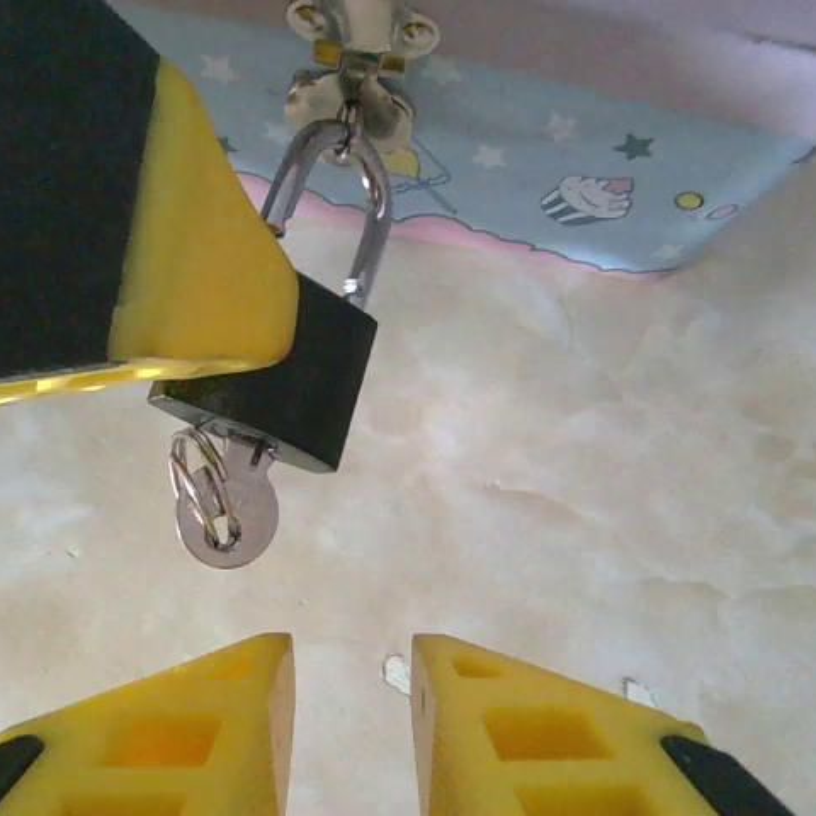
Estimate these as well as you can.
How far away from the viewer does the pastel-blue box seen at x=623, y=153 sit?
119 mm
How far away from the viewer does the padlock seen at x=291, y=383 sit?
103 mm
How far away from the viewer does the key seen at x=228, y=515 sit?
104 mm
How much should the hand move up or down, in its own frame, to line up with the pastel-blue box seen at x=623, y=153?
63 mm up
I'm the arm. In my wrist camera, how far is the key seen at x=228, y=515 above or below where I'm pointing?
13 mm up
